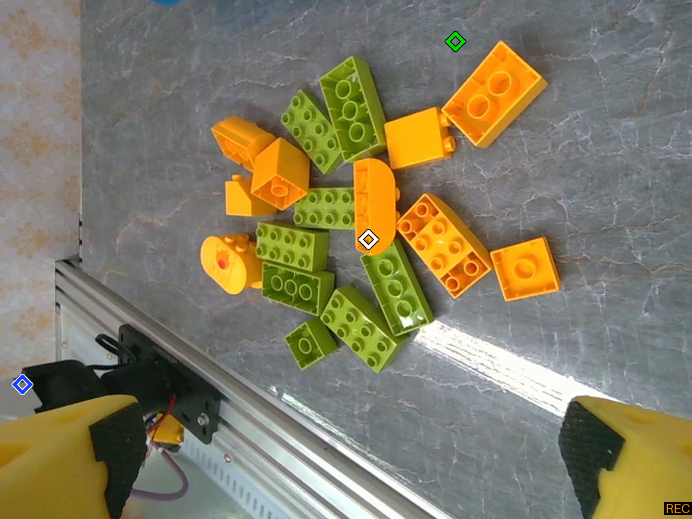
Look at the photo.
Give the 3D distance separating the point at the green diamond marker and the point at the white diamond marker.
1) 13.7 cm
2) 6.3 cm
1
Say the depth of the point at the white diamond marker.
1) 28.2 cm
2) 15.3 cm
1
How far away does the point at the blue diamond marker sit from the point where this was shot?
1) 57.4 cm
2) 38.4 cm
2
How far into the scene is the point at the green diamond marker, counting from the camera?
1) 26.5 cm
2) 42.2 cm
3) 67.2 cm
1
